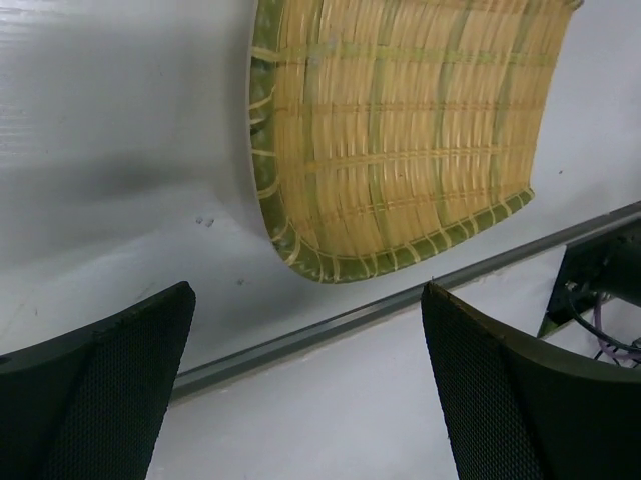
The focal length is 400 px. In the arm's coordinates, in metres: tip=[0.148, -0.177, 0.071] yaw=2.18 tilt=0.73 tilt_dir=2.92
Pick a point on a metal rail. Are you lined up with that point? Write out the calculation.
Metal rail: at (205, 375)
Where the gripper would land if lowered straight down: (241, 234)
Offset right in the image ≈ -0.026 m
Offset up in the image ≈ -0.081 m
Image right, in the arm's axes = (cos(yaw), sin(yaw)) = (cos(2.18), sin(2.18)) = (-0.572, 0.820)
Image up, in the arm's axes = (-sin(yaw), cos(yaw)) = (-0.820, -0.572)
Move = offset right · image right + offset up · image up = -0.026 · (-0.572, 0.820) + (-0.081) · (-0.820, -0.572) = (0.081, 0.025) m
New position = tip + move = (0.148, -0.177) + (0.081, 0.025) = (0.229, -0.152) m
Distance to move = √(0.081² + 0.025²) = 0.085 m
Lined up (within 0.02 m)? 0.085 ≥ 0.02, so no
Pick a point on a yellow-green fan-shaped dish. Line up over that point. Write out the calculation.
Yellow-green fan-shaped dish: at (397, 109)
Where the gripper would land if lowered straight down: (241, 234)
Offset right in the image ≈ 0.091 m
Offset up in the image ≈ 0.056 m
Image right, in the arm's axes = (cos(yaw), sin(yaw)) = (cos(2.18), sin(2.18)) = (-0.572, 0.820)
Image up, in the arm's axes = (-sin(yaw), cos(yaw)) = (-0.820, -0.572)
Move = offset right · image right + offset up · image up = 0.091 · (-0.572, 0.820) + 0.056 · (-0.820, -0.572) = (-0.098, 0.043) m
New position = tip + move = (0.148, -0.177) + (-0.098, 0.043) = (0.050, -0.134) m
Distance to move = √((-0.098)² + 0.043²) = 0.107 m
Lined up to begin with (within 0.02 m)? 0.107 ≥ 0.02, so no
